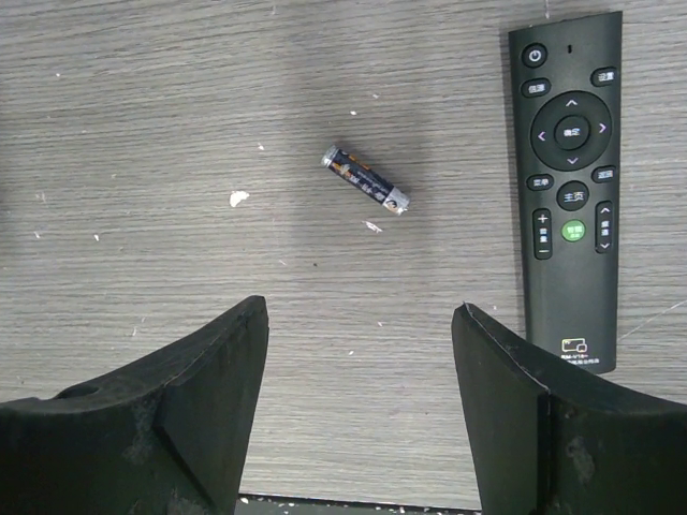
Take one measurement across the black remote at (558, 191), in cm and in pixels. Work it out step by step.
Physical size ≈ 3.8 cm
Edge pixels: (519, 191), (618, 192)
Size in pixels = √((618 - 519)² + (192 - 191)²) = 99 px
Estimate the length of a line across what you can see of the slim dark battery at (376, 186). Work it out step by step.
Physical size ≈ 4.2 cm
Edge pixels: (326, 152), (407, 208)
Size in pixels = √((407 - 326)² + (208 - 152)²) = 98 px
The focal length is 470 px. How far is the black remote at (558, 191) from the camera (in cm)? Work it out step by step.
Depth = focal length · physical size / size in pixels = 470 · 3.8 / 99 = 18.0 cm
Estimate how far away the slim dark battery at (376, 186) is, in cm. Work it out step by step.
Depth = focal length · physical size / size in pixels = 470 · 4.2 / 98 = 20.1 cm
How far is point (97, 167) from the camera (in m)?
0.224
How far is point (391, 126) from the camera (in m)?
0.198
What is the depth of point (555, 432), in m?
0.069
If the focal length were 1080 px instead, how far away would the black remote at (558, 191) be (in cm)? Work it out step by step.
Depth = focal length · physical size / size in pixels = 1080 · 3.8 / 99 = 41.5 cm
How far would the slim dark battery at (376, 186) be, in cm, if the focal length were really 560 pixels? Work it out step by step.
Depth = focal length · physical size / size in pixels = 560 · 4.2 / 98 = 24.0 cm
